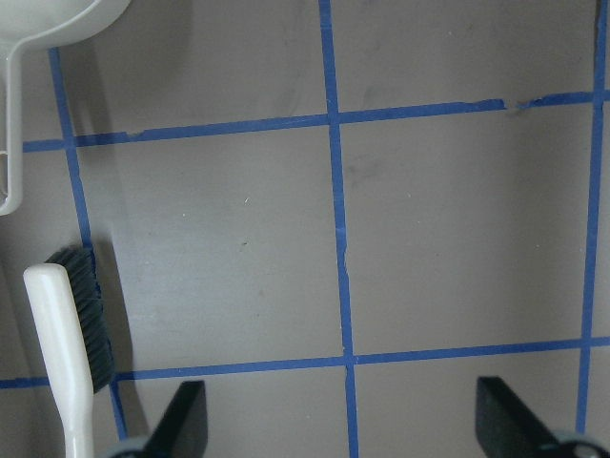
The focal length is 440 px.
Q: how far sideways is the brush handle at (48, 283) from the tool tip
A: Probably 23.4cm to the left.
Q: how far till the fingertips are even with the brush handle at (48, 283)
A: Around 21.3cm forward.
